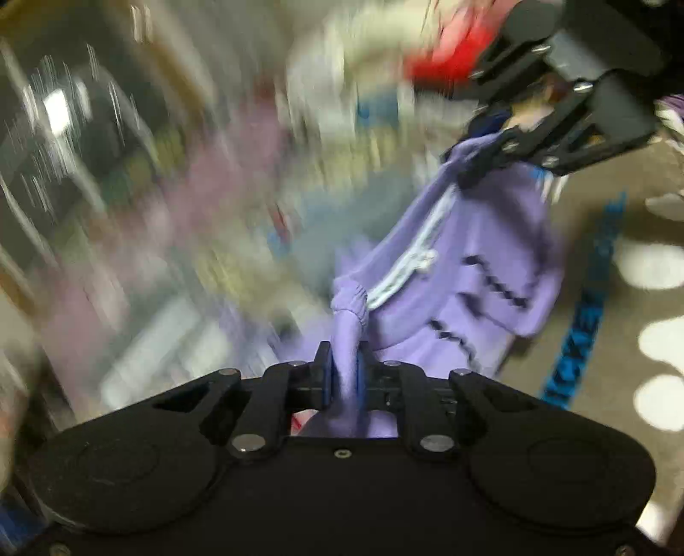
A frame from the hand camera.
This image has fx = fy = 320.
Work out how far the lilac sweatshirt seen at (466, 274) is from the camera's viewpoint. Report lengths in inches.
8.3 inches

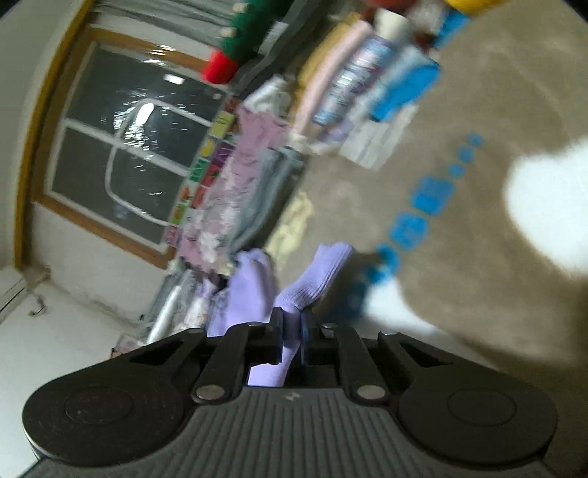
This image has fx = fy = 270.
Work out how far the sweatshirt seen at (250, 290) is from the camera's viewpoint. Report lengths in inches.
14.7 inches

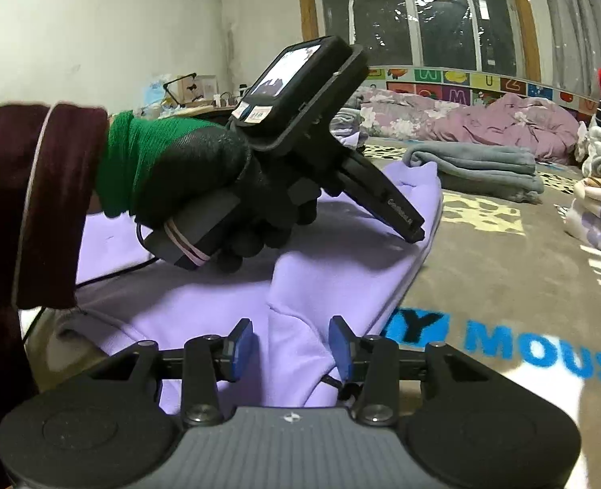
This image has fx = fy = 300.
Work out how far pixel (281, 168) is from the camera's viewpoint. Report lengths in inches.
7.0 inches

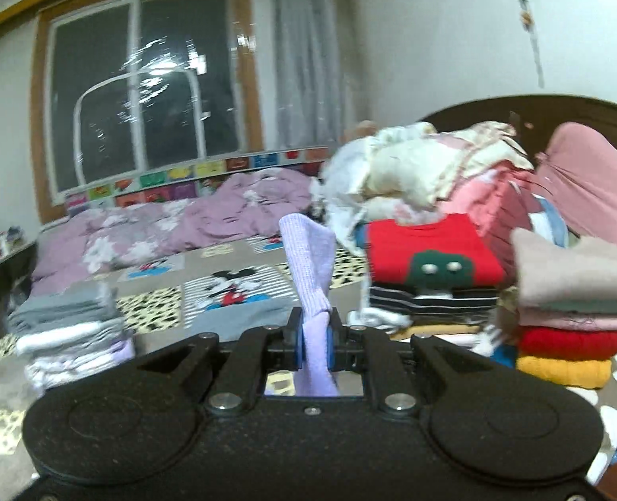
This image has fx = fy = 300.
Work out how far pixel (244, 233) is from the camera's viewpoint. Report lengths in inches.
54.7 inches

